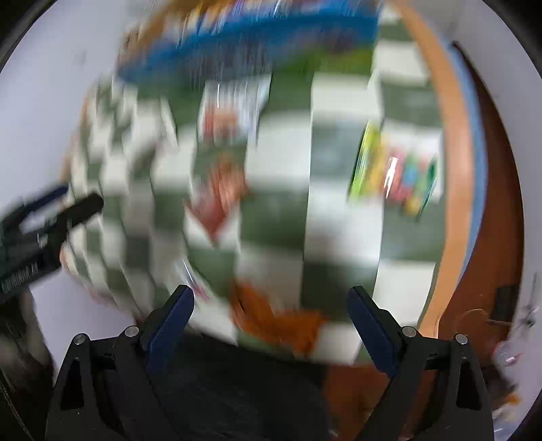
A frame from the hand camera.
Estimate the extra distance from the camera to the spot at (177, 120) compared with the spot at (366, 306). Measure in mm. Return JSON.
=> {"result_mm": 180}
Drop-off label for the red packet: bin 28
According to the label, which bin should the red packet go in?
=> Bin 28
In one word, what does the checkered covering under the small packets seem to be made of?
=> Fabric
Could you estimate how far the candy bag at (396, 176) is from the camera in mm? Return JSON.
=> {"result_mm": 181}
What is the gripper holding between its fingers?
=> Nothing
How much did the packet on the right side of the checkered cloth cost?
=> The photo can't tell us what that packet cost.
Tell me the distance between the camera and the spot at (288, 262). Measure in mm. Return JSON.
=> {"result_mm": 226}
